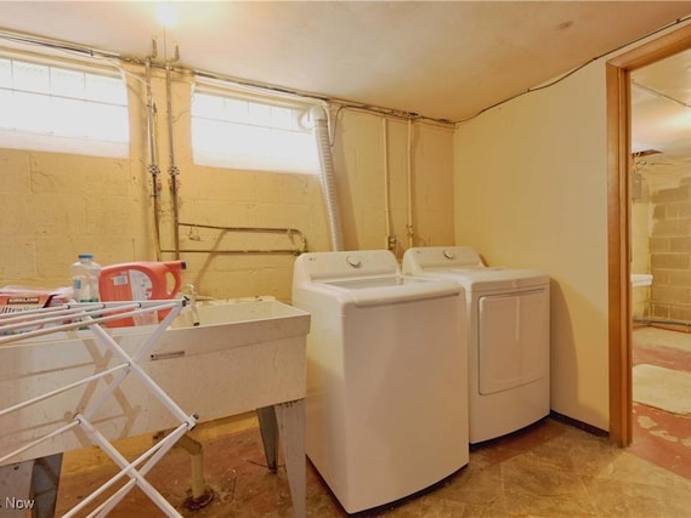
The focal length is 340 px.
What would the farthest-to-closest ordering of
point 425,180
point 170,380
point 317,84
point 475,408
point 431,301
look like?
point 425,180, point 317,84, point 475,408, point 431,301, point 170,380

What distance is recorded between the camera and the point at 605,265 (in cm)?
182

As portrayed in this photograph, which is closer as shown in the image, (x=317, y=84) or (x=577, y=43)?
(x=577, y=43)

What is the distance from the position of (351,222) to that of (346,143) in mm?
555

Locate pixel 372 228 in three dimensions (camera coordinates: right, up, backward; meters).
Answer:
(0.20, 0.23, -2.49)

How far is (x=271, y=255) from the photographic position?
2182 millimetres

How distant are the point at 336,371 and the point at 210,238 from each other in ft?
3.80

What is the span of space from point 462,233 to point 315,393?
1.84 m

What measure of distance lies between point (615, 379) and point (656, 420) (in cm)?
59

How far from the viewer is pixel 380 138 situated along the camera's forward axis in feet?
8.19

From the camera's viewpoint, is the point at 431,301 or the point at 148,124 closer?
the point at 431,301

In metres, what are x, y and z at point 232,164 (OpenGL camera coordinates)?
(-0.69, 0.58, -2.09)

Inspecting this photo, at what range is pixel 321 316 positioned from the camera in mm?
1513

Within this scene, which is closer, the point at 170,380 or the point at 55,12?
the point at 170,380

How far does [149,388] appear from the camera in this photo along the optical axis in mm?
1007

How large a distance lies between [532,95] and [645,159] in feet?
10.0

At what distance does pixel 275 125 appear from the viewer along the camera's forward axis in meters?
2.25

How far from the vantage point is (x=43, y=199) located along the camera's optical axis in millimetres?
1701

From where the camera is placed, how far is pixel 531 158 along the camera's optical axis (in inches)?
85.5

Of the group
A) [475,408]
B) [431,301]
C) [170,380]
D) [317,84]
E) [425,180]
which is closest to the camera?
[170,380]

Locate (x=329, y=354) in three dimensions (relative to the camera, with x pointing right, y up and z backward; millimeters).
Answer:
(-64, -403, -1421)

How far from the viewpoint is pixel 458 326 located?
1551 mm

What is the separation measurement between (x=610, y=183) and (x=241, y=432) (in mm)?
2517
